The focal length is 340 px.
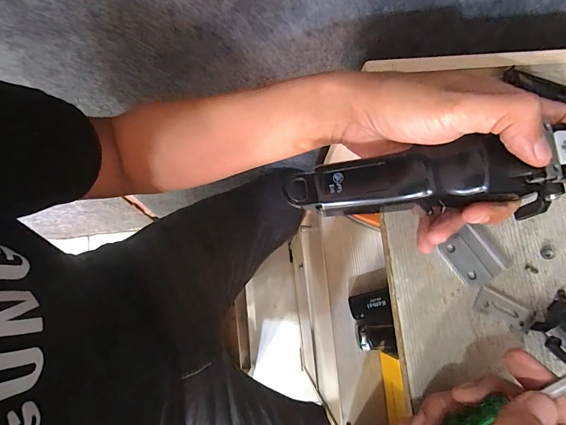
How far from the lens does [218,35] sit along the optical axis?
0.367 metres

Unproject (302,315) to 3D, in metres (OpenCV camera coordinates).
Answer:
(0.059, 0.331, 1.057)

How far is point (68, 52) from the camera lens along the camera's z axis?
362mm

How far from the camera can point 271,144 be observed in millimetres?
287

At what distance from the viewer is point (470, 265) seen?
254mm

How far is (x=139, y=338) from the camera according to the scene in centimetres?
39.7

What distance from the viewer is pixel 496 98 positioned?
18.9 cm

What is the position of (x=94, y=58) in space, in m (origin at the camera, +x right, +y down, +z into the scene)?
(-0.209, -0.169, 0.373)

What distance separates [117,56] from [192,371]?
410 mm

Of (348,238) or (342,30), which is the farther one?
(348,238)

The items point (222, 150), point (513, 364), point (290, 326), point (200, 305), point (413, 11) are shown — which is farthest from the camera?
point (290, 326)

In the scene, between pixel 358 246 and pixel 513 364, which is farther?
pixel 358 246

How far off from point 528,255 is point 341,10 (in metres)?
0.283

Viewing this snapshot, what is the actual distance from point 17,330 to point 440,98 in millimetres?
302

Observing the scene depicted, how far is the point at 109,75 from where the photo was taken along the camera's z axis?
0.400 metres

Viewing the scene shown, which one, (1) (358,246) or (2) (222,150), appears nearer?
(2) (222,150)

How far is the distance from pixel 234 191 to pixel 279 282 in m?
0.545

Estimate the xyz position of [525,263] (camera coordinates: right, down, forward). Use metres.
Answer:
(0.179, 0.039, 0.258)

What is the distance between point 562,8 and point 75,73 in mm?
550

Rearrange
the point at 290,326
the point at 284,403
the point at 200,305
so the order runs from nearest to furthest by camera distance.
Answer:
the point at 200,305, the point at 284,403, the point at 290,326

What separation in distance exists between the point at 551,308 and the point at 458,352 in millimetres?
76

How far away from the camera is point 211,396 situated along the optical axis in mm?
478

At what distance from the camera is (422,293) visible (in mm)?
248
